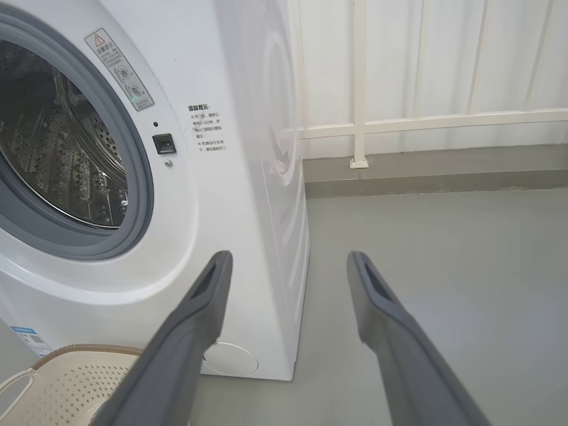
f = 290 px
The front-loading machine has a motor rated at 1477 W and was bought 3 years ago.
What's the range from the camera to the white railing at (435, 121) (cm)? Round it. The distance from the camera to the white railing at (435, 121) is 102 centimetres.
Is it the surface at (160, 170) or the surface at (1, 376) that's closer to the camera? Measured from the camera, the closer of the surface at (160, 170) and the surface at (1, 376) is the surface at (160, 170).
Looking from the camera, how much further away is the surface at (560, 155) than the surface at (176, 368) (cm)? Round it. The extra depth of the surface at (560, 155) over the surface at (176, 368) is 96 centimetres.
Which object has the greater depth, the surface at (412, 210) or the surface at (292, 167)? Ranking the surface at (412, 210) and the surface at (292, 167) by depth, the farther comes out as the surface at (412, 210).
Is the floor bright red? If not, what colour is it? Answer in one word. Grey
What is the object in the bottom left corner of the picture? It is a light-coloured basket with small holes in it.
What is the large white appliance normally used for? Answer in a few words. Washing clothes
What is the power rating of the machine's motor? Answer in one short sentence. The motor is rated at 1477 W.
